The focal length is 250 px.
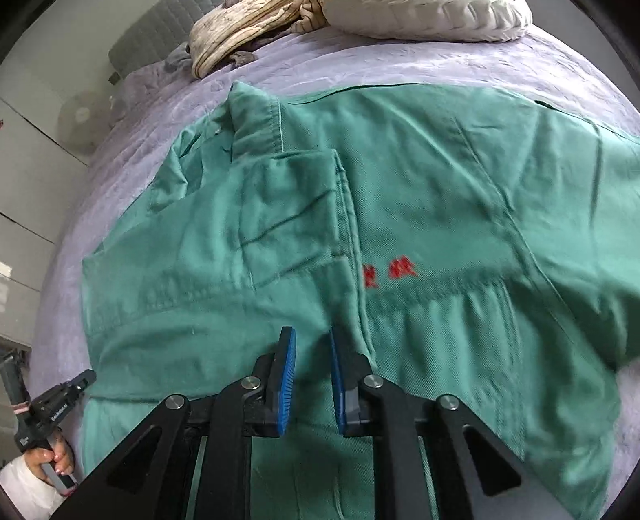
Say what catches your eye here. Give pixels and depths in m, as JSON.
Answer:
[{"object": "green jacket", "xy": [400, 238], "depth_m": 0.126}]

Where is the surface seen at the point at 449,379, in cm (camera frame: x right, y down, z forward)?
(5.8, 5.3, 9.3)

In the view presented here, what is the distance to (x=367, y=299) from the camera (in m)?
0.121

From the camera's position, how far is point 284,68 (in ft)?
0.901

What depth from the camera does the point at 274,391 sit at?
74 millimetres

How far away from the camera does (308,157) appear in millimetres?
157

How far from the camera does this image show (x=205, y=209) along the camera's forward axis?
0.175 meters

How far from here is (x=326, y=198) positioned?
0.474 feet

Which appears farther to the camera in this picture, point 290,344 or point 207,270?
point 207,270

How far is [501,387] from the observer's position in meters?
0.083

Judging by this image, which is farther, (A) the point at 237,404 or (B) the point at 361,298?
(B) the point at 361,298

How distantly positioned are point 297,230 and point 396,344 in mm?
82

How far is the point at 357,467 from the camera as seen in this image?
85 mm

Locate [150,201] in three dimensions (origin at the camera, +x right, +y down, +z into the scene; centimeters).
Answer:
(-18.1, -6.6, 22.2)

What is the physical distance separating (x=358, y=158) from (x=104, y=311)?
271 millimetres

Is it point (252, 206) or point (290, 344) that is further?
point (252, 206)

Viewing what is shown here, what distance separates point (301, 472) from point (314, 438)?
0.072ft
